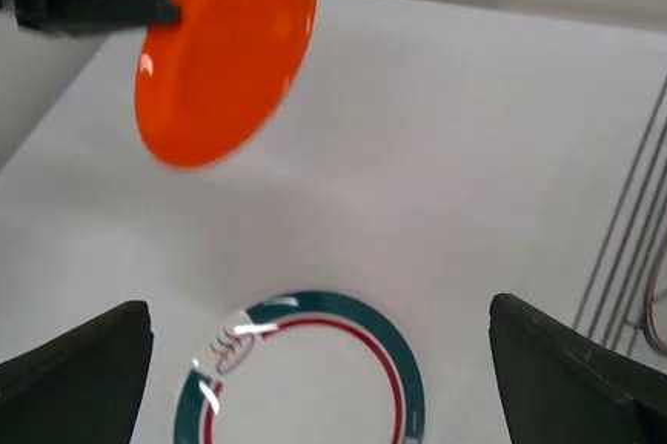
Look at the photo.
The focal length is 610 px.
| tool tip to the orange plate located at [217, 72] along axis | 9.0 in. |
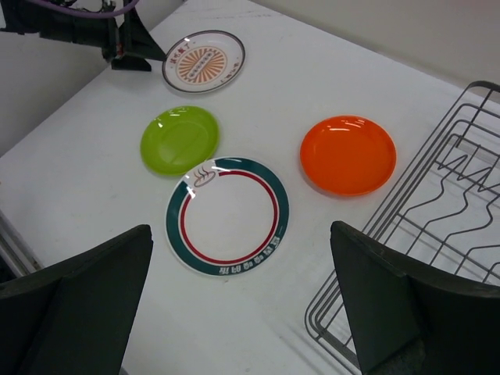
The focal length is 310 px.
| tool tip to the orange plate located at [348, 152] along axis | 11.5 in. |
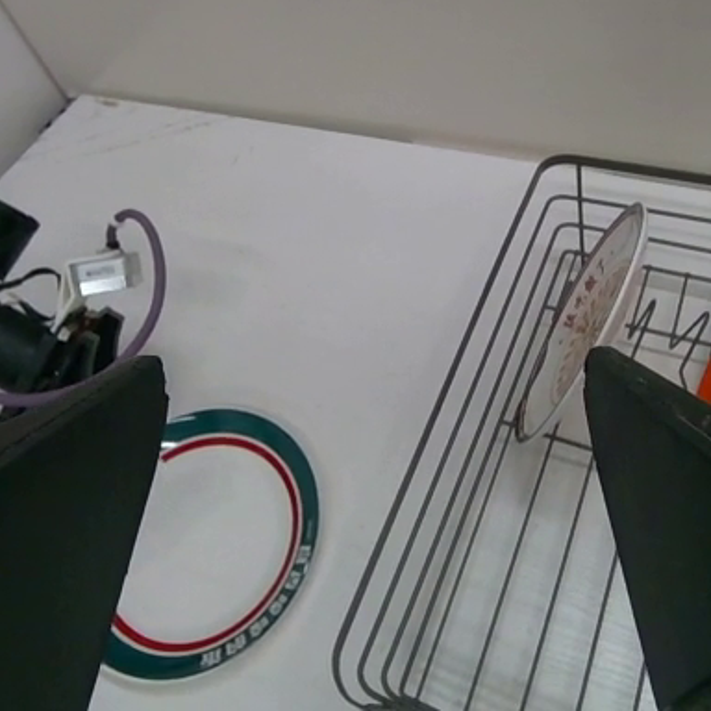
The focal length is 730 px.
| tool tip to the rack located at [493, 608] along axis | 2.2 in. |
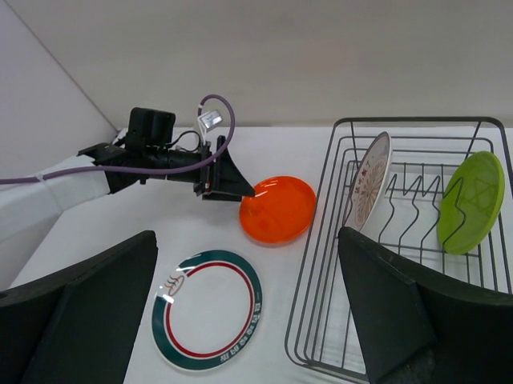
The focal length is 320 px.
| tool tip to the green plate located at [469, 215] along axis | 6.5 in. |
